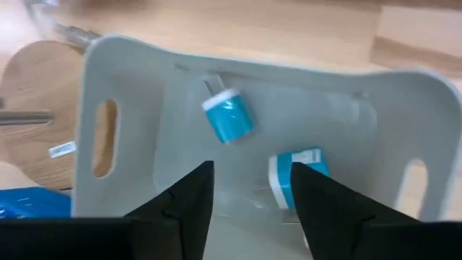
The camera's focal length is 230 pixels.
1. For the next grasp on the grey bin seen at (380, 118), shift left or shift right?
a) right
b) left
a
2. For the next grasp on the blue charger block seen at (310, 156), shift left or shift right?
a) right
b) left
a
3. How far forward is the grey bin, measured from the fingertips along where the gripper points?
a) 32 mm
b) 60 mm
b
